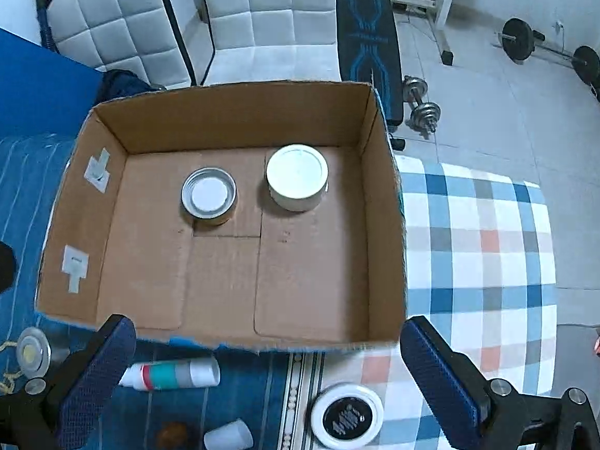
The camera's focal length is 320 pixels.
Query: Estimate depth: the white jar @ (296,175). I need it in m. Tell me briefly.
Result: Seen from the camera, the white jar @ (296,175) lies at a depth of 0.333 m.
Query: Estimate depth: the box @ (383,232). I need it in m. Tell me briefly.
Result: Seen from the camera, the box @ (383,232) lies at a depth of 0.283 m.
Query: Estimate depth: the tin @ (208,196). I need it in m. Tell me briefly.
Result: Seen from the camera, the tin @ (208,196) lies at a depth of 0.359 m.
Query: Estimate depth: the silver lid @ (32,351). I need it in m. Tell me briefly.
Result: Seen from the camera, the silver lid @ (32,351) lies at a depth of 0.288 m.
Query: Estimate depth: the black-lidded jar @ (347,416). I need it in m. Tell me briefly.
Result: Seen from the camera, the black-lidded jar @ (347,416) lies at a depth of 0.264 m.
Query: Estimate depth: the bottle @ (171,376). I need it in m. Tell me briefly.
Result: Seen from the camera, the bottle @ (171,376) lies at a depth of 0.293 m.
